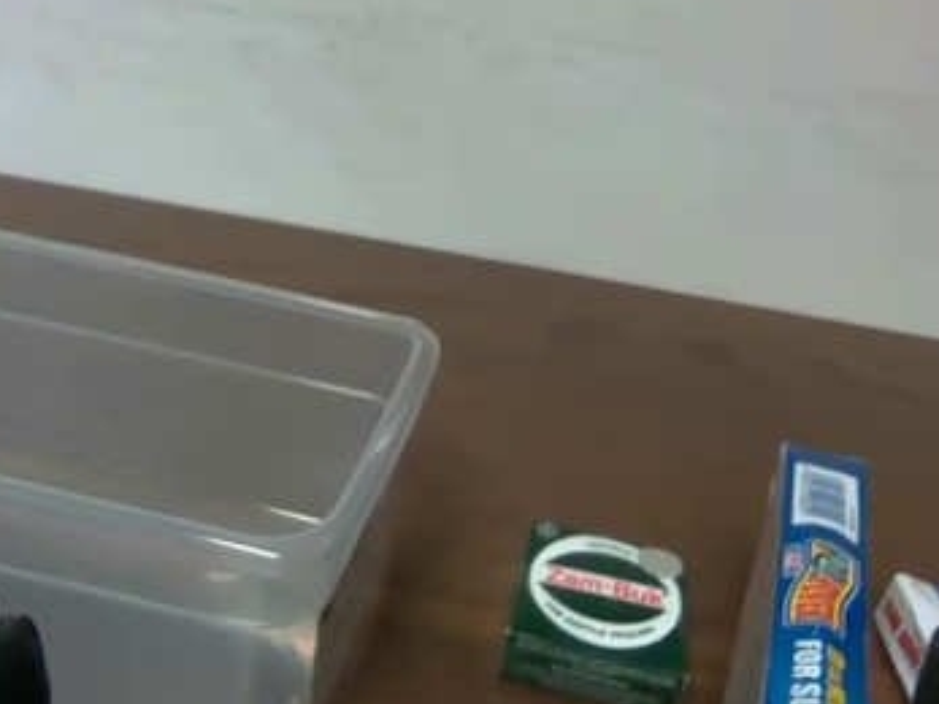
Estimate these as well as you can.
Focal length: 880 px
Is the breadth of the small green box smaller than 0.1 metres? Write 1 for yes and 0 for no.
1
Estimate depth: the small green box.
0.300 metres
